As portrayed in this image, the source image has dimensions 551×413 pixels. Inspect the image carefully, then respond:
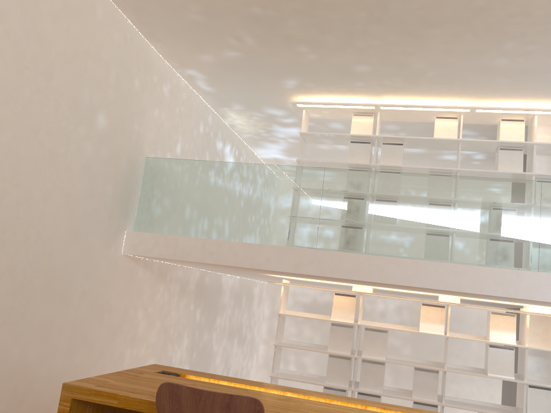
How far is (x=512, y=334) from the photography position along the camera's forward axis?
17.0 ft

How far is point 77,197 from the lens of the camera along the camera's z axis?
4.26m

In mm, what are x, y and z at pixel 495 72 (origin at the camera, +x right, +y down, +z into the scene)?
(2041, -1245, 4805)

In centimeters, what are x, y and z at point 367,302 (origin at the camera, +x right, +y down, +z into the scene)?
(167, 175, 954)

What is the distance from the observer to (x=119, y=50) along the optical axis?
4.67 m

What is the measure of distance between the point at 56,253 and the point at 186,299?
8.64 ft

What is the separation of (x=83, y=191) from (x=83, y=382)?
100 inches

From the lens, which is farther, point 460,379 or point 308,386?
point 308,386

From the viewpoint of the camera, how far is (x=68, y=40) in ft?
13.1

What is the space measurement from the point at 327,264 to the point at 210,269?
237cm

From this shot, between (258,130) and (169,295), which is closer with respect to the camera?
(169,295)

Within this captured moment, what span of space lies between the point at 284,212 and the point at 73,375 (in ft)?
7.43

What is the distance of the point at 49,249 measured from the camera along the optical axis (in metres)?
3.99

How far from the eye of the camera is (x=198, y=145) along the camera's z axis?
6468 mm

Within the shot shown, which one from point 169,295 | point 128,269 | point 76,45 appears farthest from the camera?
point 169,295

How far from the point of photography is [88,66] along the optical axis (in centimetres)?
426

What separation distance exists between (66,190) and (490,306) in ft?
18.4

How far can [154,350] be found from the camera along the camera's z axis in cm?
578

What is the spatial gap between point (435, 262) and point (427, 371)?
182 centimetres

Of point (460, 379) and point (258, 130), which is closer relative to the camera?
point (258, 130)

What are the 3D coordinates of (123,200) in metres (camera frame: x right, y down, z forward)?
(-1.43, -0.05, 4.93)

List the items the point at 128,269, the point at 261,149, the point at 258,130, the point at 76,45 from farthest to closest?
the point at 261,149 > the point at 258,130 > the point at 128,269 > the point at 76,45

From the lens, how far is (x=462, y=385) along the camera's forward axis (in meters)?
8.89
